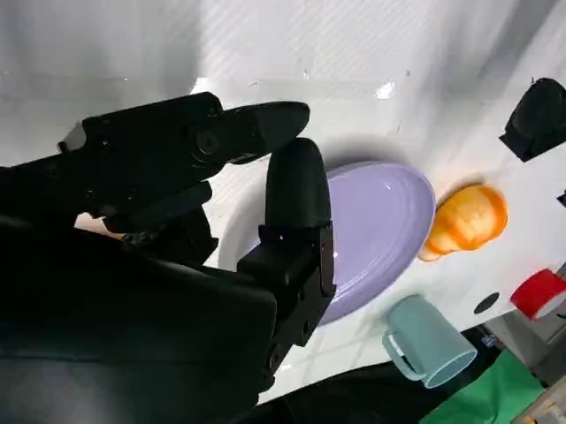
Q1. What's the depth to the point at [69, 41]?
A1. 16 centimeters

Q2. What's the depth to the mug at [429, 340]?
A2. 42 centimeters

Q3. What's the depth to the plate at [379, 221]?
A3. 33 centimeters

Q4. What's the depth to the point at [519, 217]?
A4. 47 centimeters

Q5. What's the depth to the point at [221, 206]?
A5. 25 centimeters

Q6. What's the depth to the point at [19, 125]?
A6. 17 centimeters

